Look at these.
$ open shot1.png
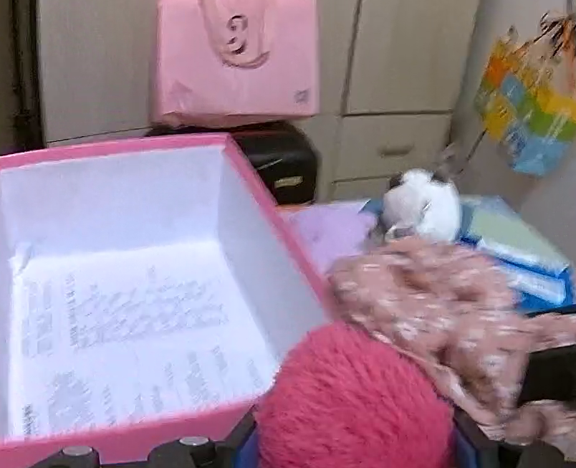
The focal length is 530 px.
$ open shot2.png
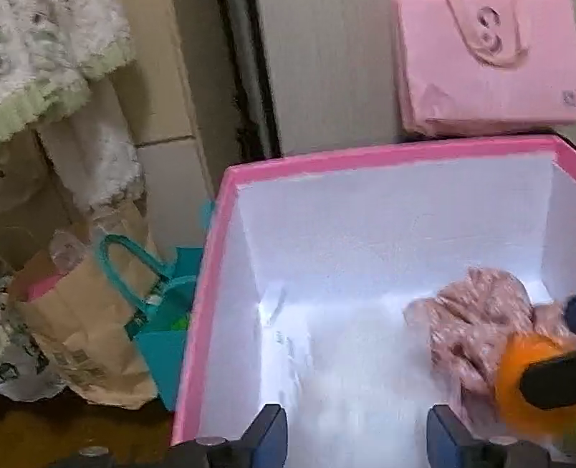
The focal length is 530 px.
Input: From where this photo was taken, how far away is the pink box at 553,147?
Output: Maybe 29.4 centimetres.
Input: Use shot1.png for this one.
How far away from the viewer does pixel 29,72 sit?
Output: Roughly 101.5 centimetres from the viewpoint.
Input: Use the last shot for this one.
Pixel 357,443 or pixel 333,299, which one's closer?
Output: Pixel 357,443 is nearer.
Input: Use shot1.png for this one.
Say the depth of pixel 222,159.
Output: About 46.3 centimetres from the camera.
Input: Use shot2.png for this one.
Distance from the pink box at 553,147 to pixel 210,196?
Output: 95.4 centimetres
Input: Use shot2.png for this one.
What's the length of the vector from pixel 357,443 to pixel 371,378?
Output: 4.9 centimetres
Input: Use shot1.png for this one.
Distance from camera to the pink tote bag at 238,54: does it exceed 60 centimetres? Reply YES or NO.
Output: YES
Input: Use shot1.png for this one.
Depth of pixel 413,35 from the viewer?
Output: I'd estimate 123.4 centimetres.
